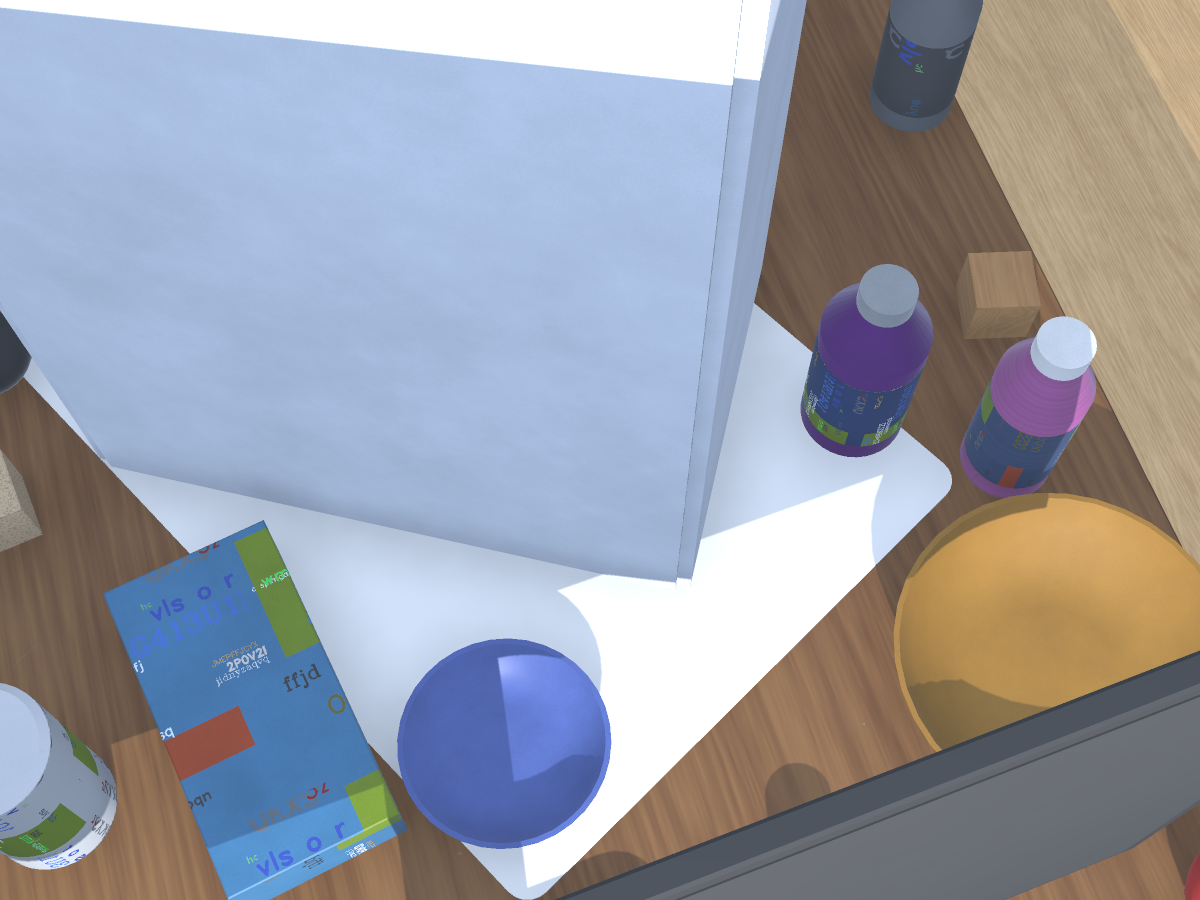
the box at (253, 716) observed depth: 836 millimeters
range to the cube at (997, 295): 946 millimeters
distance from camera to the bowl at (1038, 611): 899 millimeters
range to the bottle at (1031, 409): 842 millimeters
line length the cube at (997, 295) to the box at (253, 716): 480 millimeters
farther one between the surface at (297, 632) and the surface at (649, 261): the surface at (297, 632)
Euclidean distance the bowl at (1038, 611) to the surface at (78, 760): 511 millimeters
